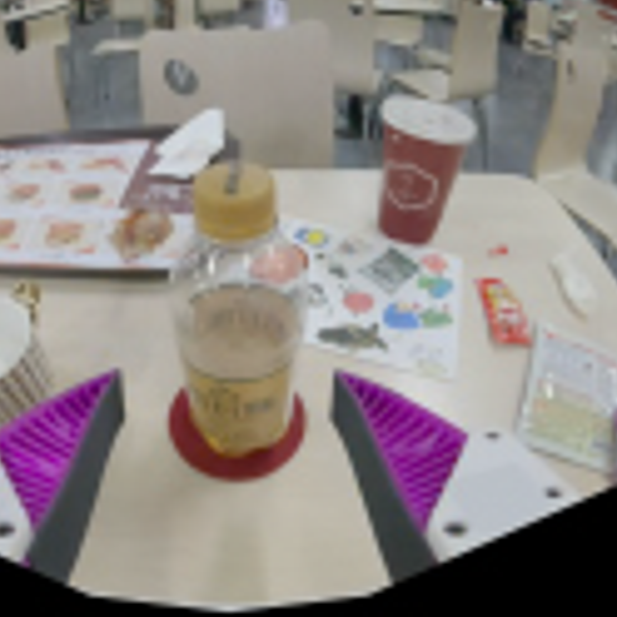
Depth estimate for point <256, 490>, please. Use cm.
24.7 cm.
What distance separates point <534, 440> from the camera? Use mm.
274 mm.
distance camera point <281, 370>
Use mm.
193 mm.
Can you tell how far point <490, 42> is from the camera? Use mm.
1474 mm.
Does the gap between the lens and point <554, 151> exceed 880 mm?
Yes.
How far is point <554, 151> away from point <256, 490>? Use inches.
53.7 in.
